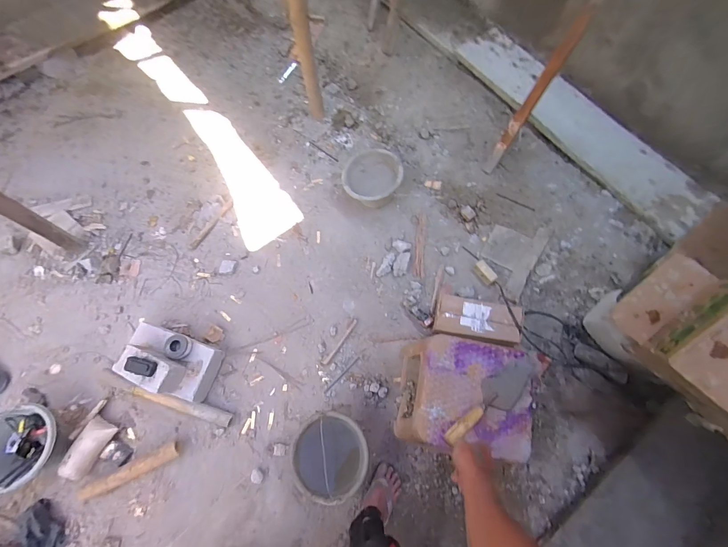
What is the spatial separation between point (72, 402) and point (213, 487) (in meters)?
0.627

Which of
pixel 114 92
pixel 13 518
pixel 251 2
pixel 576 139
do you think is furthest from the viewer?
pixel 251 2

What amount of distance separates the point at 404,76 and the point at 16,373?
6.799 ft

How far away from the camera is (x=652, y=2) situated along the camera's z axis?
1.308 meters

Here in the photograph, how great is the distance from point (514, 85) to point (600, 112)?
1.289ft

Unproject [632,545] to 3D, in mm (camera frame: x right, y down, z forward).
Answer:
(744, 754, 955)

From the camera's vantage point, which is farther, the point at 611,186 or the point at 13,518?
the point at 611,186

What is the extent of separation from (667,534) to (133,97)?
2678 mm

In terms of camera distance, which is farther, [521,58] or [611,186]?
[521,58]

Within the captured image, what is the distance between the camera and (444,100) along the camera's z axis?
1.700 meters

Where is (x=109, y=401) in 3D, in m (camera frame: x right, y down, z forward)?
(-0.930, 0.468, 1.259)

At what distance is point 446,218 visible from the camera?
1545mm

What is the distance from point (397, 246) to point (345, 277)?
10.08 inches

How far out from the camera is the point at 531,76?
5.491 ft

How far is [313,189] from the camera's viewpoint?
159.9cm

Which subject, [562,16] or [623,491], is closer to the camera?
[623,491]

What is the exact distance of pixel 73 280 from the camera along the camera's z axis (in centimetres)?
143.4

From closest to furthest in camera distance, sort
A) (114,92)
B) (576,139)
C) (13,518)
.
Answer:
(13,518) → (576,139) → (114,92)

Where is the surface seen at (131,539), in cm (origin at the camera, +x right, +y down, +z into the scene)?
(-76.5, 87.3, 113.2)

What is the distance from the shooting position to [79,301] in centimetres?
140.3

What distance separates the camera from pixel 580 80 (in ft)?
5.281

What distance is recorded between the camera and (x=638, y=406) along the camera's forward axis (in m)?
1.052

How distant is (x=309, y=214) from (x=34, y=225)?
0.999 meters
